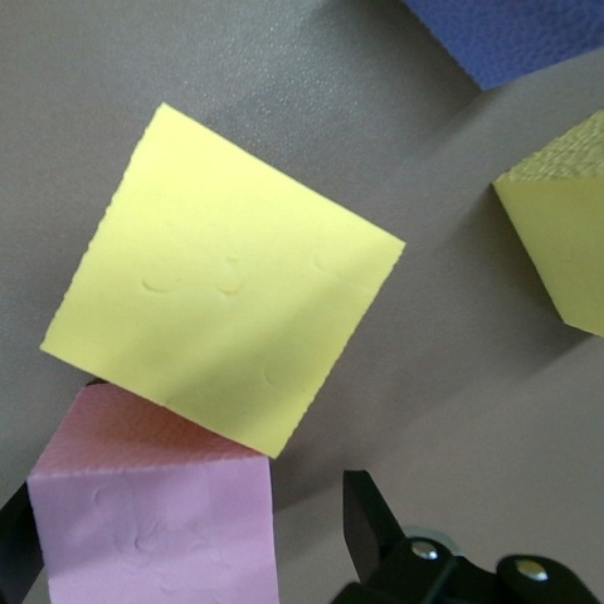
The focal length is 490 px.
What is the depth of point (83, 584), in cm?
11.9
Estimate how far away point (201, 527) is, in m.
0.12
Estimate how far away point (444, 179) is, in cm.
16.4
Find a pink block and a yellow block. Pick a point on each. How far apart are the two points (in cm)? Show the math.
Pink block: at (157, 534), depth: about 11.7 cm
Yellow block: at (223, 329), depth: about 10.8 cm
Offset in the image plane: about 5.3 cm
Depth offset = 11.7 - 10.8 = 0.9 cm
Distance = sqrt(offset in the image plane^2 + depth offset^2) = sqrt(5.3^2 + 0.9^2) = 5.4 cm
